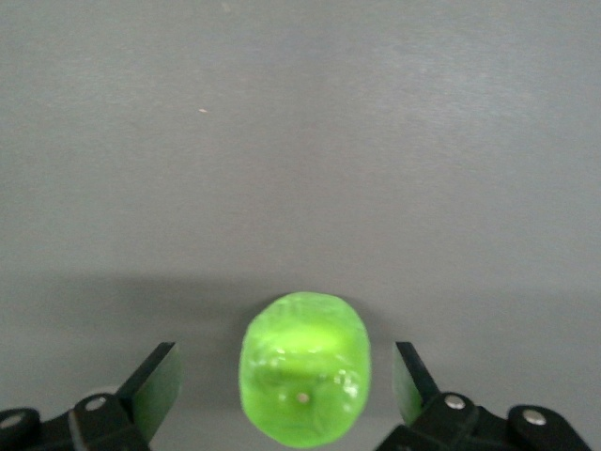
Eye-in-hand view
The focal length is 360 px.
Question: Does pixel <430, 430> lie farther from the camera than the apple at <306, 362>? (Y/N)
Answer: N

